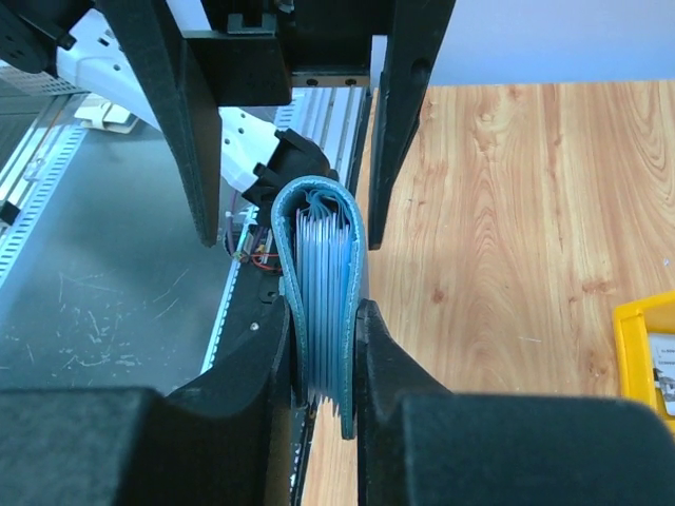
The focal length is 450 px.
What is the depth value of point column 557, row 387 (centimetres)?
Estimated at 43.6 cm.
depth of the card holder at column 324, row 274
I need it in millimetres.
About 129 mm from the camera.
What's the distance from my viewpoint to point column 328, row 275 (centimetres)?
I'd say 12.9 cm.
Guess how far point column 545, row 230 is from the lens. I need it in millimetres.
Approximately 523 mm.
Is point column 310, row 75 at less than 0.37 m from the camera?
yes
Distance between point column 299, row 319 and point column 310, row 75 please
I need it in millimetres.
The distance is about 150 mm.
